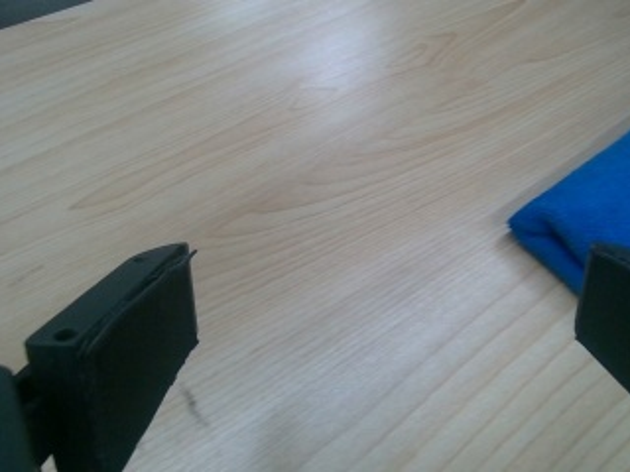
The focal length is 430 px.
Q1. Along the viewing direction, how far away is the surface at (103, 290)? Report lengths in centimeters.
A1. roughly 7.4 centimeters

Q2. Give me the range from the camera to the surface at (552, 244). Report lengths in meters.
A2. roughly 0.176 meters

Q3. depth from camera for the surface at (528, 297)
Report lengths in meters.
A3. roughly 0.177 meters

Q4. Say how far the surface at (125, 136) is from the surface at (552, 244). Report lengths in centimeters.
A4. roughly 22.3 centimeters

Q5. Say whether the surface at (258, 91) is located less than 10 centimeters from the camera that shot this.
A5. no

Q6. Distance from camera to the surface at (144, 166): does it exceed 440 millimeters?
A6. no

